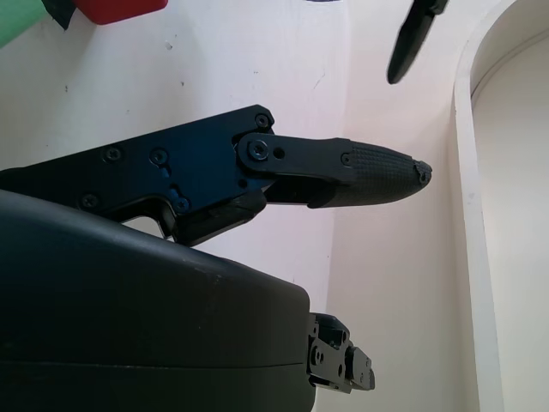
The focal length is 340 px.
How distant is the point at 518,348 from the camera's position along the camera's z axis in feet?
1.954

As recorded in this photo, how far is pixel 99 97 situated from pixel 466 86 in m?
0.707

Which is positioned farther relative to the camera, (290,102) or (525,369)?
(525,369)

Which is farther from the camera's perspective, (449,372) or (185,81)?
(449,372)

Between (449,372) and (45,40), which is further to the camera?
(449,372)

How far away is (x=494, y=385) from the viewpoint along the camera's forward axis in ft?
1.553

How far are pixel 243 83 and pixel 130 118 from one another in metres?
0.144

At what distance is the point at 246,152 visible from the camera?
8.6 cm

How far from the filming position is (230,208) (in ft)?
0.283

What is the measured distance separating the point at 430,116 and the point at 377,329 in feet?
1.645

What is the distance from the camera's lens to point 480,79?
827 mm

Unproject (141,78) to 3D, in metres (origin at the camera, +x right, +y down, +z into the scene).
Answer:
(-0.086, -0.079, 0.206)

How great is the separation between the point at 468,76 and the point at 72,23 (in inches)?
28.52

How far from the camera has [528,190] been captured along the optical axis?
69.2 cm

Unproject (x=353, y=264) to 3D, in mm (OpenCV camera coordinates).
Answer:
(139, 111, 649)

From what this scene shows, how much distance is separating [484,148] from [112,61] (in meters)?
0.808

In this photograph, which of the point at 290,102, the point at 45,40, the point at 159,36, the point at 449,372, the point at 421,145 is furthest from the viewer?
the point at 421,145

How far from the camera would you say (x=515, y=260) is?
0.652 meters

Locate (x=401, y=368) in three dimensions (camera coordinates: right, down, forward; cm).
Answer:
(20.5, 27.7, 57.4)

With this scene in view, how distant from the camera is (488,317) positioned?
1.664 ft

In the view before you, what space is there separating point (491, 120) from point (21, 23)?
35.58 inches

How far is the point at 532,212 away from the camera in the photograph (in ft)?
2.213

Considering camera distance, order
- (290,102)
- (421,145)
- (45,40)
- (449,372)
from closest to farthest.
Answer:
1. (45,40)
2. (290,102)
3. (449,372)
4. (421,145)
